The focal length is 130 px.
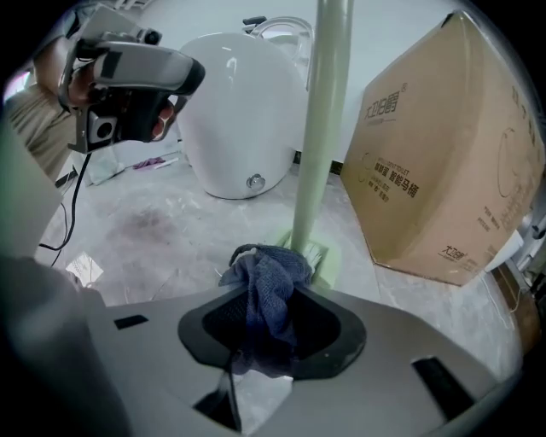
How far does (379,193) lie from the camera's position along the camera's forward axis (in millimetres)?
329

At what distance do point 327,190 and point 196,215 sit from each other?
0.574 m

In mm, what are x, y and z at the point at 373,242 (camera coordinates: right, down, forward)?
(279, 67, 310)

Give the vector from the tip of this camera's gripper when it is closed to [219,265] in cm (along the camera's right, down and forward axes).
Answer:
(-9.7, 3.5, 12.0)

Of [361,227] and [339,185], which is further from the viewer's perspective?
[339,185]

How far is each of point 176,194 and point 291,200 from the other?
16.77 inches

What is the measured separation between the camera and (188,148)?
0.293 m

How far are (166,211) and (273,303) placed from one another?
40.3 cm

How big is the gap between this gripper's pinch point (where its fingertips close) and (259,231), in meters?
0.215

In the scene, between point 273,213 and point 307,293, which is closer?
point 307,293

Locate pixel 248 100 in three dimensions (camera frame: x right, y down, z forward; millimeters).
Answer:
(-56, -259, 218)

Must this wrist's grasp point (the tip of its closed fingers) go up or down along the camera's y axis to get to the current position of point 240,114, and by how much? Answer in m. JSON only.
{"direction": "up", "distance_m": 0.285}

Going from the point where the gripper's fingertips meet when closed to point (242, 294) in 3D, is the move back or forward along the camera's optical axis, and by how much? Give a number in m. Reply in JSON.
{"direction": "back", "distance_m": 0.020}

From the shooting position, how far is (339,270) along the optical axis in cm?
25.8

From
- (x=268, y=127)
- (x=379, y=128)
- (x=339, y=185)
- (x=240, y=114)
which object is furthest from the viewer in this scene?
(x=339, y=185)

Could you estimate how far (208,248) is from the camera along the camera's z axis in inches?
9.88

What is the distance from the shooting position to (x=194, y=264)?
8.53 inches

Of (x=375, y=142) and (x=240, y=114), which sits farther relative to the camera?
(x=375, y=142)

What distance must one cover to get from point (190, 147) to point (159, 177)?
434 mm

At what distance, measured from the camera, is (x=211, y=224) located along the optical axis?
31.0cm

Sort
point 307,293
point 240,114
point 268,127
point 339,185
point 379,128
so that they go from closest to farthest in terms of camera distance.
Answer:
1. point 307,293
2. point 240,114
3. point 268,127
4. point 379,128
5. point 339,185

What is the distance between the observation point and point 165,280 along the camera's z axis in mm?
178

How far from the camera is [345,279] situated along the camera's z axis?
24.1 cm

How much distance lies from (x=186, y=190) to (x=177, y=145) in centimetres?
106.7

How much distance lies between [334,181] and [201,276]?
830mm

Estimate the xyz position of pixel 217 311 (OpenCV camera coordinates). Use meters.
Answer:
(-0.033, 0.053, 0.061)

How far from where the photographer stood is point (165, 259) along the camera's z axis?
0.208m
